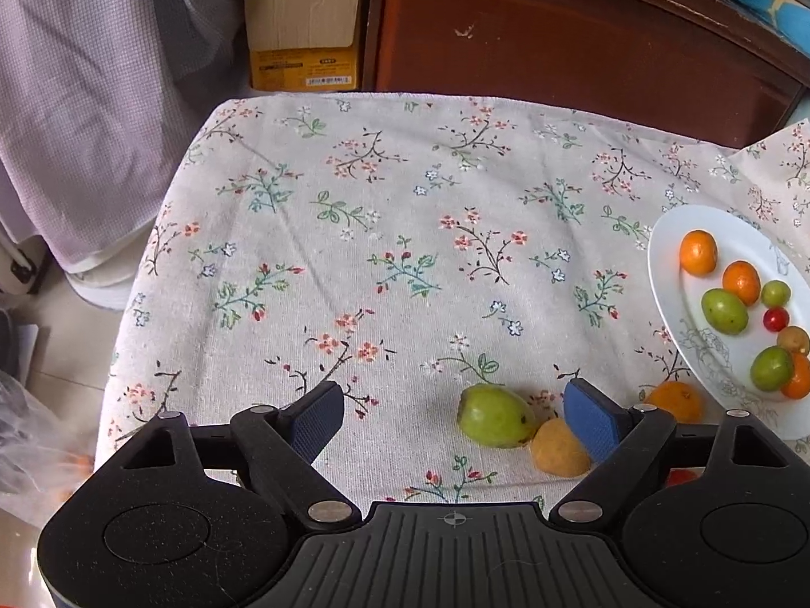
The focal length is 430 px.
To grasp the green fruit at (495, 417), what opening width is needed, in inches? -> 1.4 inches
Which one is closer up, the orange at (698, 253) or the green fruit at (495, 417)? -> the green fruit
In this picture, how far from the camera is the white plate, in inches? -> 9.4 inches
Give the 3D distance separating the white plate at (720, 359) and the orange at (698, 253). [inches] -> 2.9 inches
